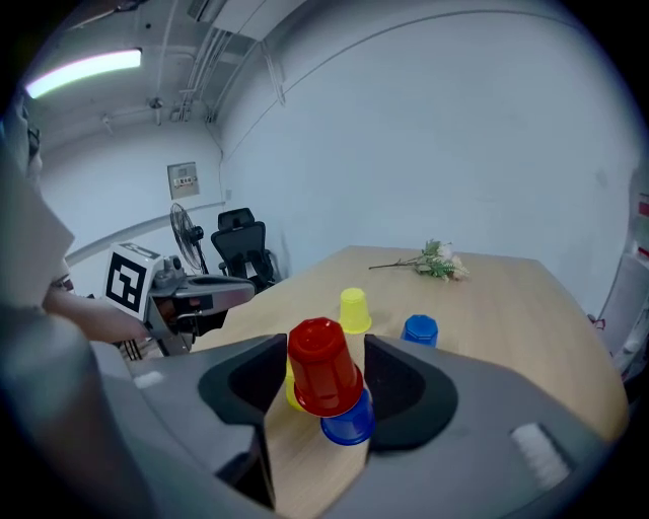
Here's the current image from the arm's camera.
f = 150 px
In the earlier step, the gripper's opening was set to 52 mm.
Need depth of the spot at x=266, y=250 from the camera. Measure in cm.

188.4

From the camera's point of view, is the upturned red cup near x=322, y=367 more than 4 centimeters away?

yes

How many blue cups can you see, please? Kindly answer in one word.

Two

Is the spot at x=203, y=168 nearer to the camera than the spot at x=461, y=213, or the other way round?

spot at x=461, y=213

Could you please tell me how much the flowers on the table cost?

I can't tell what the flowers cost from a photo.

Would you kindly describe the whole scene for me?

A gripper is held over a light wooden table with colourful plastic cups and some flowers on it. The room has plain white walls, with an office chair and a fan in the background. A bright light glows on the ceiling at the upper left.

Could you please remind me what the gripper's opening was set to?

52 mm

